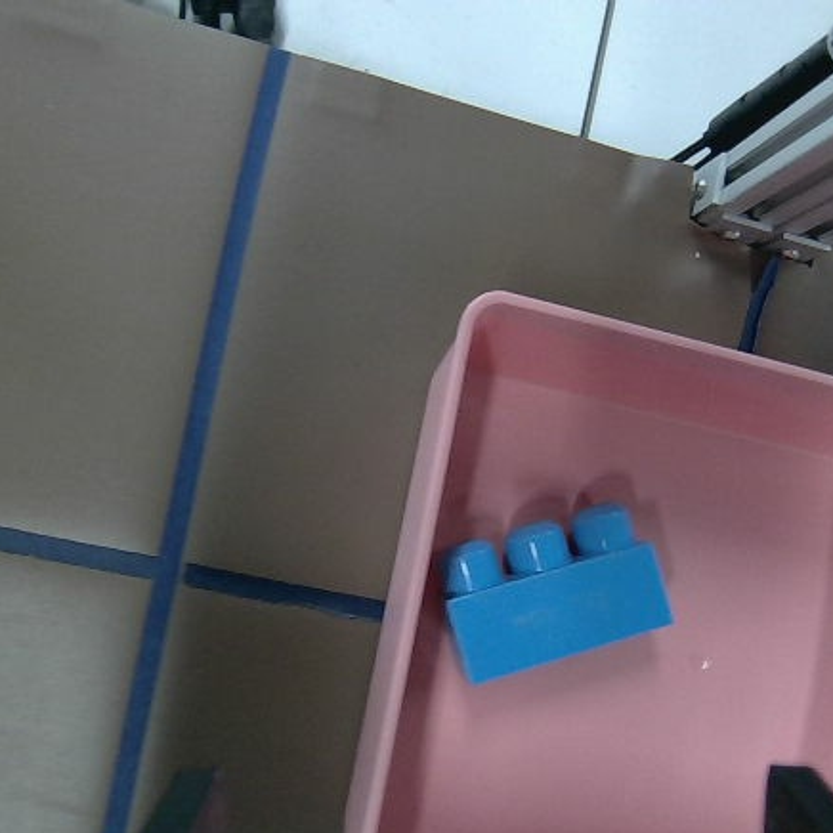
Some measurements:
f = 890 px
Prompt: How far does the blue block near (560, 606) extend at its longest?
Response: Approx. 4 inches

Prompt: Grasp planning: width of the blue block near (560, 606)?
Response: Approx. 2 inches

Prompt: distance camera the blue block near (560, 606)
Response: Approx. 15 inches

